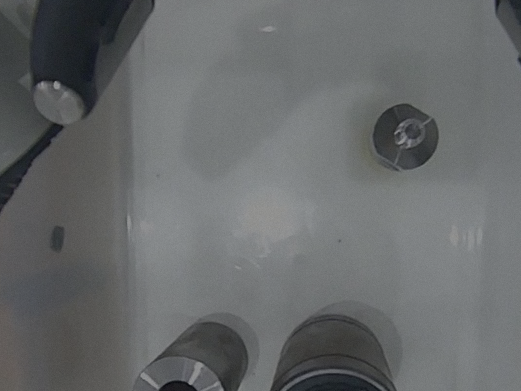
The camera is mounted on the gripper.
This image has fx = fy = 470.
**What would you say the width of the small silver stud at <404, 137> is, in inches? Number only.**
0.9

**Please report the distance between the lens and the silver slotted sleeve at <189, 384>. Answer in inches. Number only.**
7.5

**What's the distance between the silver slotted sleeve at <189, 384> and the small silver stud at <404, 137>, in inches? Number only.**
5.1

